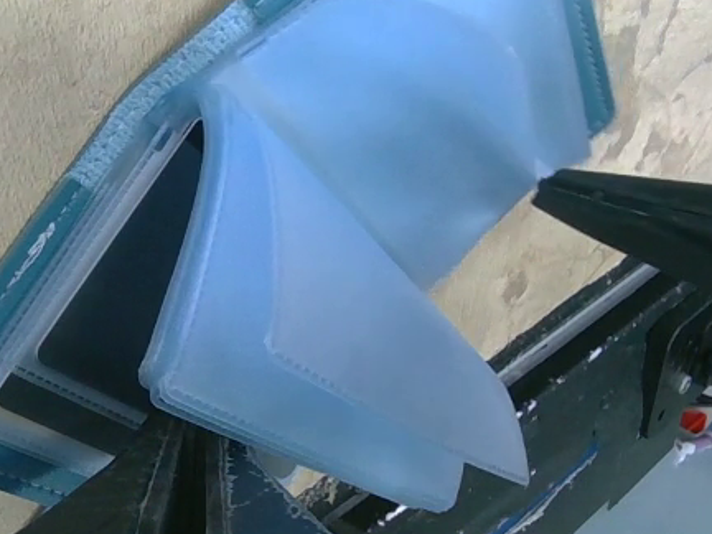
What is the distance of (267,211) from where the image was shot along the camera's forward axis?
12.1 cm

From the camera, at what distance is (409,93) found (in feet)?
0.514

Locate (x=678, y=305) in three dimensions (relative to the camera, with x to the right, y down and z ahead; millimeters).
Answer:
(145, 18, 354)

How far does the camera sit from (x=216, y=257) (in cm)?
10.8

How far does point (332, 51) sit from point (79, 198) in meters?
0.056

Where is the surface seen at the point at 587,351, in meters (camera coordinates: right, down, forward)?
(0.094, 0.036, 0.313)

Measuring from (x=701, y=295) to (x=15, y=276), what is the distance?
327mm

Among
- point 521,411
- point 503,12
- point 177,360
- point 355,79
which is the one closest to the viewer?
point 177,360

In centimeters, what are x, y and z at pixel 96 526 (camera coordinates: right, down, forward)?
(-3.0, 3.0, 7.6)

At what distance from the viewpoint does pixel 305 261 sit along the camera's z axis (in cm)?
12.6

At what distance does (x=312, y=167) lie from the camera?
0.145 meters

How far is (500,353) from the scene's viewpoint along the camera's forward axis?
10.38 inches

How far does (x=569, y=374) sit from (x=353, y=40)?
8.06 inches

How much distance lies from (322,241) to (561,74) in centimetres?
9.6

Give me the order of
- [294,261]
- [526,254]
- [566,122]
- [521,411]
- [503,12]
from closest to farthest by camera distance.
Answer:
[294,261] < [503,12] < [566,122] < [526,254] < [521,411]

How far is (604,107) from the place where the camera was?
228 mm

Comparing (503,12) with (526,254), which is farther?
(526,254)

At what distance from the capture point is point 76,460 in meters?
0.135

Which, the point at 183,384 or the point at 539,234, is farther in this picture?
the point at 539,234

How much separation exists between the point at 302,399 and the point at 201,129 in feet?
0.165

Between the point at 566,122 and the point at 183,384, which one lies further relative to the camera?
the point at 566,122

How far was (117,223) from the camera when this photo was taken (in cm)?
12.2

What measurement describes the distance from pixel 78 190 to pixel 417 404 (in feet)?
0.250
